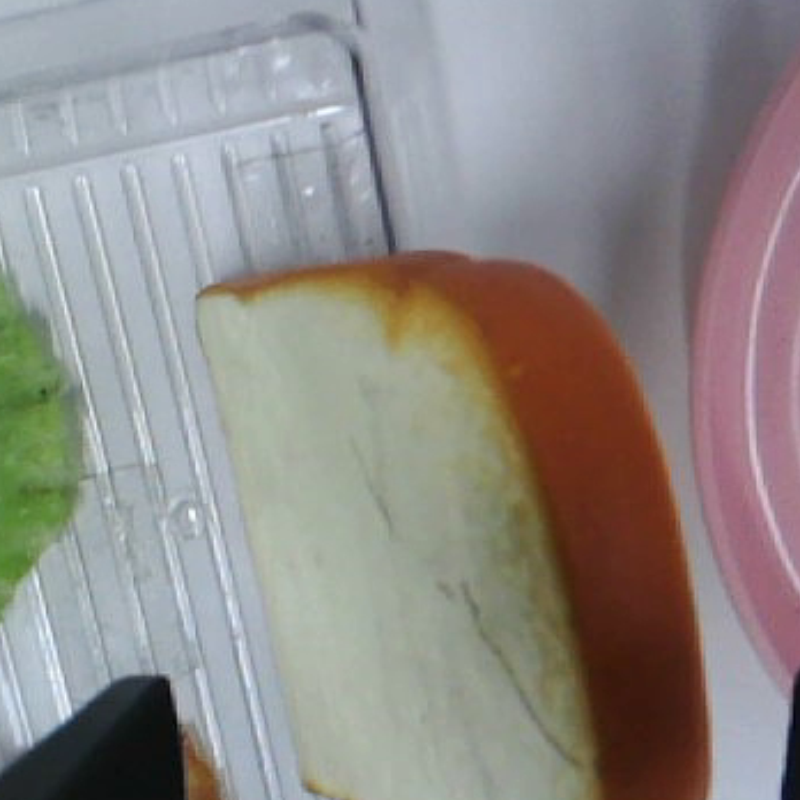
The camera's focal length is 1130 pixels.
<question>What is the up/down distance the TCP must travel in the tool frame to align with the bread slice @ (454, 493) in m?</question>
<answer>Up 0.017 m</answer>
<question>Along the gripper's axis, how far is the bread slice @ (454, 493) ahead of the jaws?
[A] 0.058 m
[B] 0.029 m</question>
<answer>B</answer>
